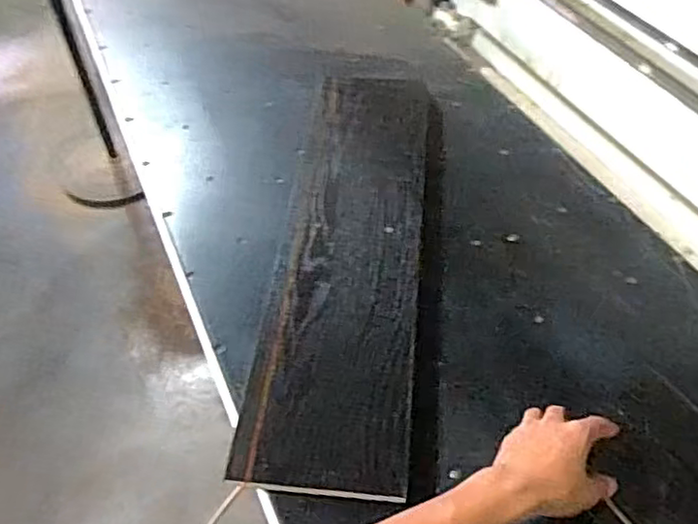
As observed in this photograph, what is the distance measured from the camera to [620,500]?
0.595 meters

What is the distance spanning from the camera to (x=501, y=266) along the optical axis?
807mm

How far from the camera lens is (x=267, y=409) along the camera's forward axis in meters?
0.644

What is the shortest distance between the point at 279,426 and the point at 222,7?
95.4 centimetres

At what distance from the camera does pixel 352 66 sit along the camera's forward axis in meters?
1.085

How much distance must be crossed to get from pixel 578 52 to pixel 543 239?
0.631 metres

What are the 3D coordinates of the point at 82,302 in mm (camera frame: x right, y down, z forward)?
(-796, 120, 1910)

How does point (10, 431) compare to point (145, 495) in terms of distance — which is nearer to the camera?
point (145, 495)

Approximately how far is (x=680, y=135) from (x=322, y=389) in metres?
0.835

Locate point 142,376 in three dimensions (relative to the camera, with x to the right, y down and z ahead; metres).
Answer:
(-0.558, 0.309, 1.730)

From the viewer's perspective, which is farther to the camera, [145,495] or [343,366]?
[145,495]

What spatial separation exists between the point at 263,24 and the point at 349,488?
0.952 metres

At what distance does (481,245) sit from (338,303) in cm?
21.2

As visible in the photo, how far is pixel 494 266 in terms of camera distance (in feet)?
2.638

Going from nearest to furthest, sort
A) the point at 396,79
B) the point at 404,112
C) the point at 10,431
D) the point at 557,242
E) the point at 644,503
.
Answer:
the point at 644,503 < the point at 557,242 < the point at 404,112 < the point at 396,79 < the point at 10,431

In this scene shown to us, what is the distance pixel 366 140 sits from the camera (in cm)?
91.6

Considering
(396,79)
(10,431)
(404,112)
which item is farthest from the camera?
(10,431)

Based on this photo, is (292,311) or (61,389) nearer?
(292,311)

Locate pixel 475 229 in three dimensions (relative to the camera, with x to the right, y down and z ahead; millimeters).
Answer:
(166, -43, 837)

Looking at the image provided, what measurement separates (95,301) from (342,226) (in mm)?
1328

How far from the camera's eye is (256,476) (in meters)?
0.601

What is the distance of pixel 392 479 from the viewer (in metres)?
0.596

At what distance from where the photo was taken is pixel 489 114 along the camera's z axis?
3.381 ft
